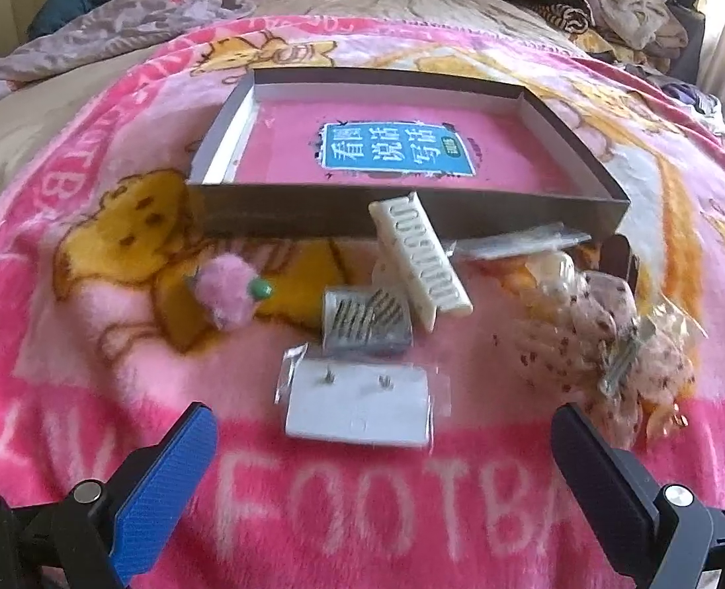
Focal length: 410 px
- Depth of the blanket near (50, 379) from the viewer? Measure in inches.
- 7.1in
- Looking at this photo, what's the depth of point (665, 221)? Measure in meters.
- 0.303m
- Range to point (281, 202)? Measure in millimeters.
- 230mm
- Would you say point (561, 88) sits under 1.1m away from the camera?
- yes
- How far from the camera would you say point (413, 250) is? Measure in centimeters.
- 20.8cm
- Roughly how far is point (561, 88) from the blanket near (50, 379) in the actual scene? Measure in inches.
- 27.6in
